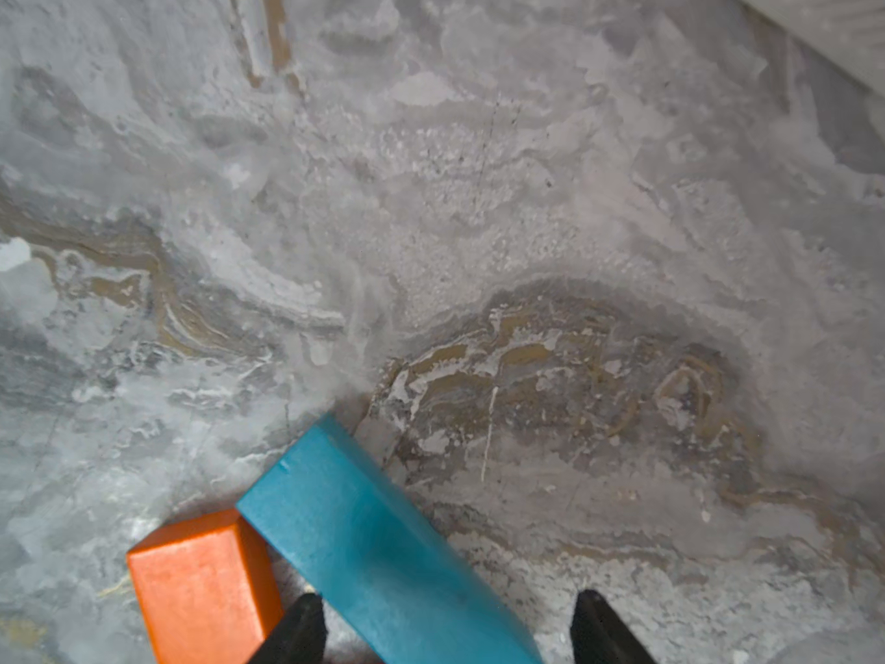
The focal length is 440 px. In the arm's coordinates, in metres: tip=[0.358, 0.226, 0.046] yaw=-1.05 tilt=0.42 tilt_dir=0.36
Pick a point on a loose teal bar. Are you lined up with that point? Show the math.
Loose teal bar: at (388, 572)
Going straight down, the gripper lands at: (449, 568)
Gap right in the image ≈ -0.016 m
Gap up in the image ≈ 0.000 m
Image right, in the arm's axes = (cos(yaw), sin(yaw)) = (cos(-1.05), sin(-1.05)) = (0.498, -0.867)
Image up, in the arm's axes = (-sin(yaw), cos(yaw)) = (0.867, 0.498)
Move = gap right * image right + gap up * image up = -0.016 * (0.498, -0.867) + 0.000 * (0.867, 0.498) = (-0.008, 0.014) m
New position = tip + move = (0.358, 0.226) + (-0.008, 0.014) = (0.350, 0.240) m
Distance to move = sqrt((-0.008)^2 + 0.014^2) = 0.016 m
Lined up (within 0.02 m)? 0.016 < 0.02, so yes
